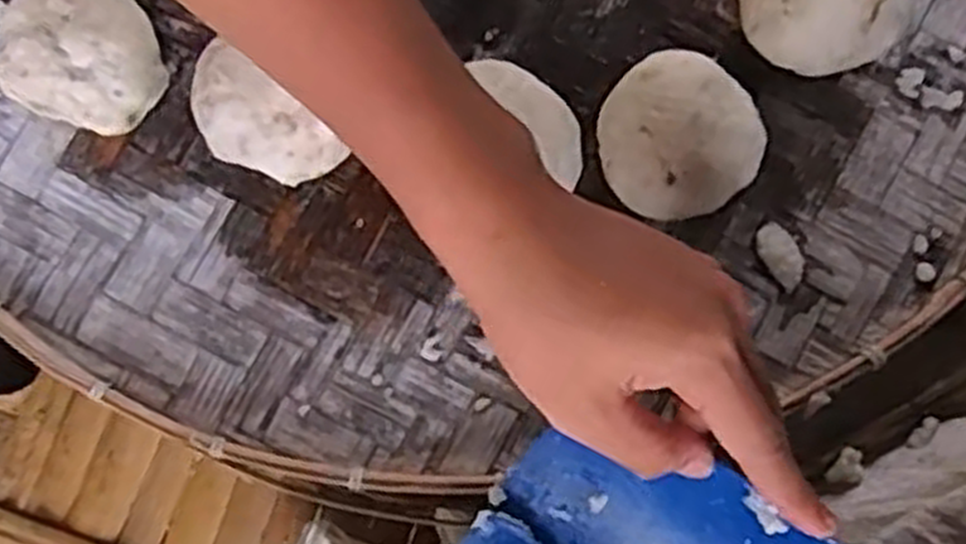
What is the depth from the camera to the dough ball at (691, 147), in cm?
48.3
